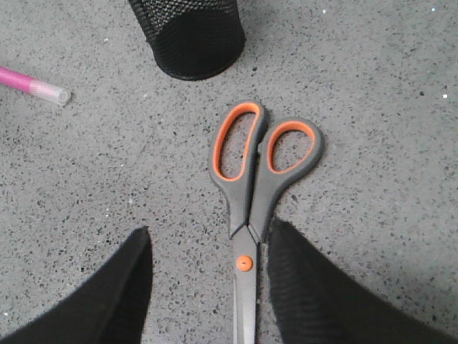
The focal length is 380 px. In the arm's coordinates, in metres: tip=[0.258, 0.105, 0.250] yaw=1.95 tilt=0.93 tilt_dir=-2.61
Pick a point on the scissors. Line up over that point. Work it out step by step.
Scissors: pixel (253, 192)
Spot straight below the gripper: (262, 316)
Offset right in the image ≈ 0.003 m
Offset up in the image ≈ 0.077 m
Image right, in the arm's axes = (cos(yaw), sin(yaw)) = (cos(1.95), sin(1.95)) = (-0.370, 0.929)
Image up, in the arm's axes = (-sin(yaw), cos(yaw)) = (-0.929, -0.370)
Move = offset right * image right + offset up * image up = 0.003 * (-0.370, 0.929) + 0.077 * (-0.929, -0.370) = (-0.073, -0.026) m
Target = tip + move = (0.258, 0.105) + (-0.073, -0.026) = (0.185, 0.079) m
Length of the move = sqrt((-0.073)^2 + (-0.026)^2) = 0.077 m
Lined up to begin with (within 0.02 m)? 0.077 >= 0.02, so no
